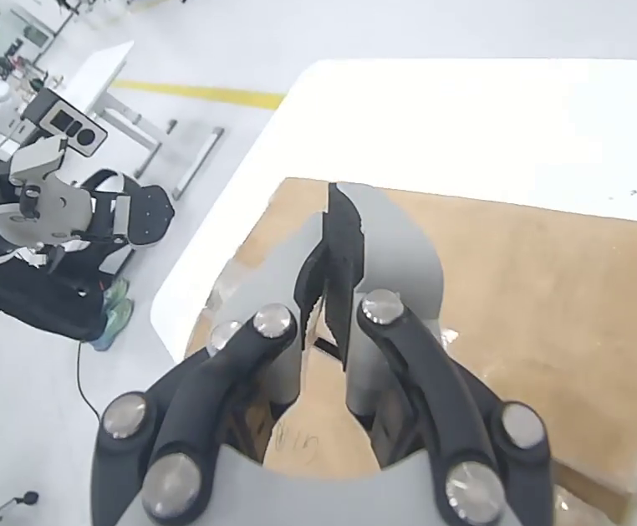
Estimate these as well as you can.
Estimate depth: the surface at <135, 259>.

221.1 cm

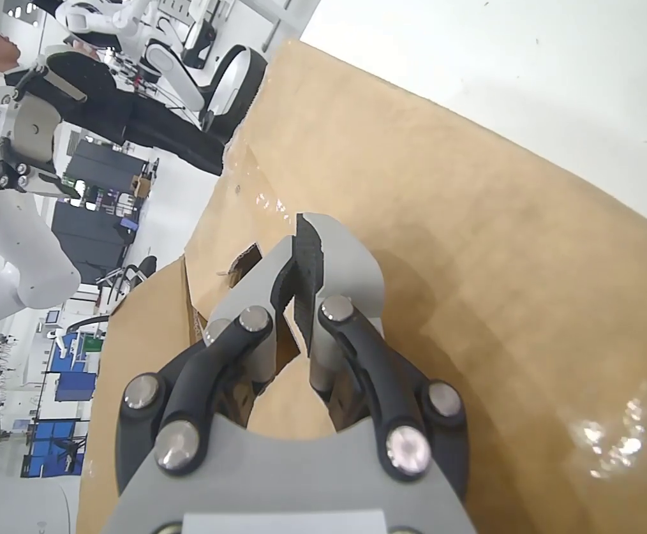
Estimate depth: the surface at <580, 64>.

20.1 cm

